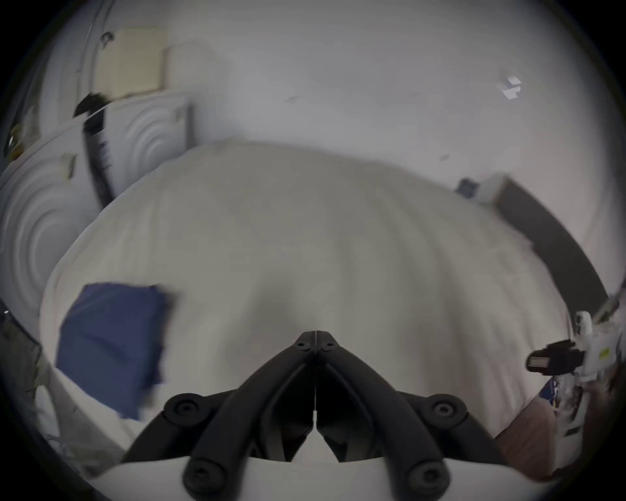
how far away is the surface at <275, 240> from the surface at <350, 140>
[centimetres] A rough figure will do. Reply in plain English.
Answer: Straight-line distance, the surface at <350, 140> to the surface at <275, 240>: 89 cm.
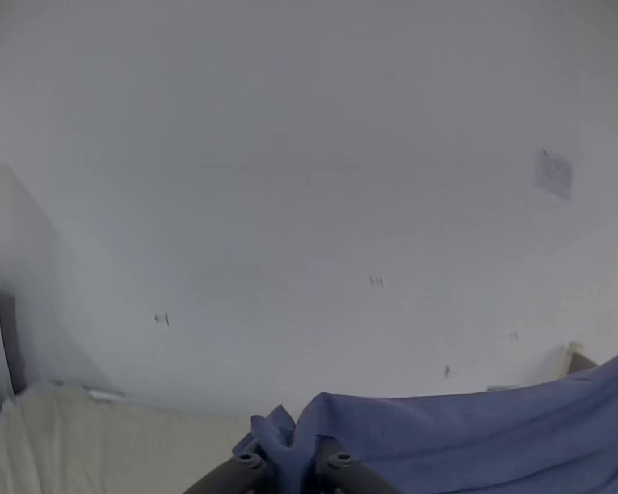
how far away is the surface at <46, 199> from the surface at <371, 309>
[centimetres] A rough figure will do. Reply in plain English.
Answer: Straight-line distance, the surface at <371, 309> to the surface at <46, 199>: 113 cm.
